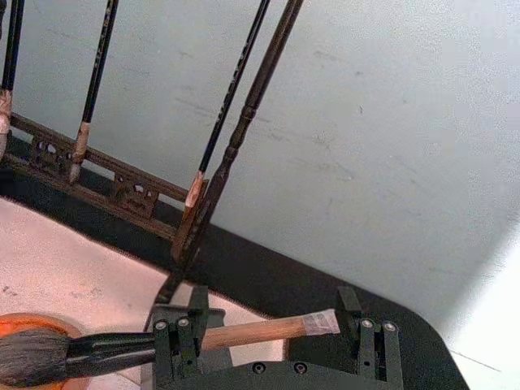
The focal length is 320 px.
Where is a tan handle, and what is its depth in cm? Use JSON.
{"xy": [322, 322], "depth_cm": 21.4}
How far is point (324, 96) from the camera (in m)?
0.428
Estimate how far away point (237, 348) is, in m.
0.310
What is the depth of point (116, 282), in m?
0.323
